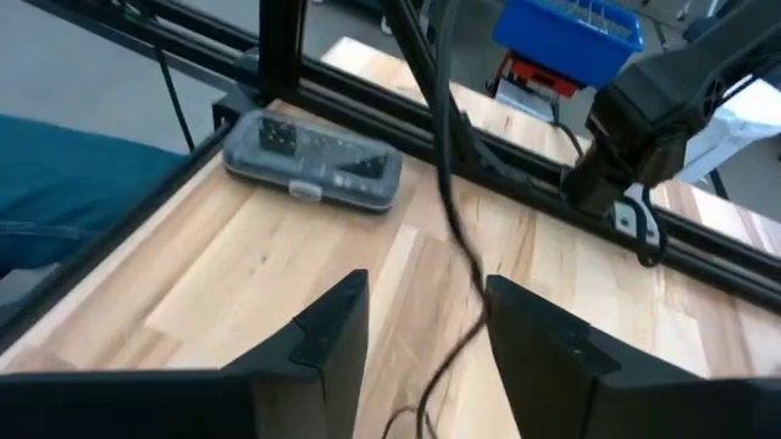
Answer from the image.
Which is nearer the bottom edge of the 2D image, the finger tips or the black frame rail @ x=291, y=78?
the finger tips

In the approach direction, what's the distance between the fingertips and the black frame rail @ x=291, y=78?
0.350 metres

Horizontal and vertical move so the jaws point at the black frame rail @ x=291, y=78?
left 0.119 metres and up 0.051 metres

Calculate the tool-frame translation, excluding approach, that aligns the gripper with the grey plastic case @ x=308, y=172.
left 0.084 metres and down 0.025 metres

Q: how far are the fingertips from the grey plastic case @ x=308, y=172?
0.256 metres

